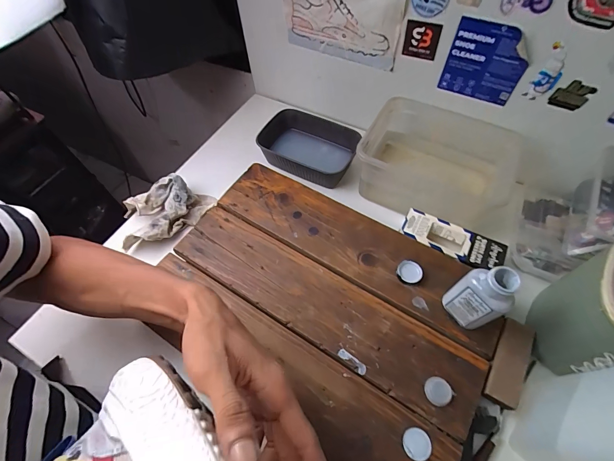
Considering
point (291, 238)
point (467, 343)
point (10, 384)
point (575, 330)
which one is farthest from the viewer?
point (291, 238)

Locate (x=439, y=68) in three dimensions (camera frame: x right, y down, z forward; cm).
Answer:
(19.5, -23.9, 45.4)

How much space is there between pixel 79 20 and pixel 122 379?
546 mm

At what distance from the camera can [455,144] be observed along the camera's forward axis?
0.514 metres

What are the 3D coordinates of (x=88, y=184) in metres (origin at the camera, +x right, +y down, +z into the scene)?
(-0.816, -0.173, 1.157)

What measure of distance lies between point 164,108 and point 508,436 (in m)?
1.098

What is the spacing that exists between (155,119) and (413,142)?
34.58 inches

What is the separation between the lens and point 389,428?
1.045 ft

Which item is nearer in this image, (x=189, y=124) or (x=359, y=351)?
(x=359, y=351)

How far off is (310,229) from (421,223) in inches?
6.49

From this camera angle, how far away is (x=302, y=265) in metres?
0.416

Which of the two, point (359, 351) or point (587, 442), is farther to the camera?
point (359, 351)

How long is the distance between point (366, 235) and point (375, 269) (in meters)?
0.052

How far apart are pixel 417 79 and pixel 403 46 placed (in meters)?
0.052

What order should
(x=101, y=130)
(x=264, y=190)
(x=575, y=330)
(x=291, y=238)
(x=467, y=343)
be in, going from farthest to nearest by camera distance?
(x=101, y=130), (x=264, y=190), (x=291, y=238), (x=467, y=343), (x=575, y=330)

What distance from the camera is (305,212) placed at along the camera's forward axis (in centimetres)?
45.7

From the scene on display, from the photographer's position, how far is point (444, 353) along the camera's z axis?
14.00 inches

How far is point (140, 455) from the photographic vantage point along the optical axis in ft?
0.623

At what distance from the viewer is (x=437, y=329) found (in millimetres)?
368

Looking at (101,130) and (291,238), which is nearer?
(291,238)

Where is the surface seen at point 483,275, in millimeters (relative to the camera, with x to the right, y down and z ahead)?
(177, 45, 309)

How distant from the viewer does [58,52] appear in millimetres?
863

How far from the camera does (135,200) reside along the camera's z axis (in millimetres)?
479
